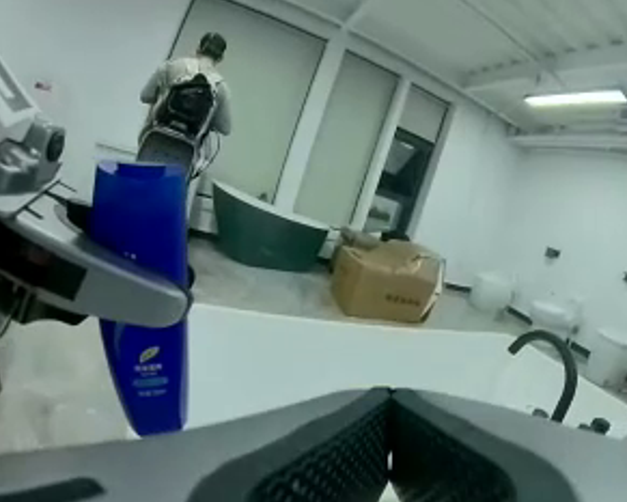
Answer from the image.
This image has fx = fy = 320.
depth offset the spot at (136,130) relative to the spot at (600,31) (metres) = 1.7
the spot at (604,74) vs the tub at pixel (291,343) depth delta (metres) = 0.9
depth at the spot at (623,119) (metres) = 2.1
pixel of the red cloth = No red cloth visible
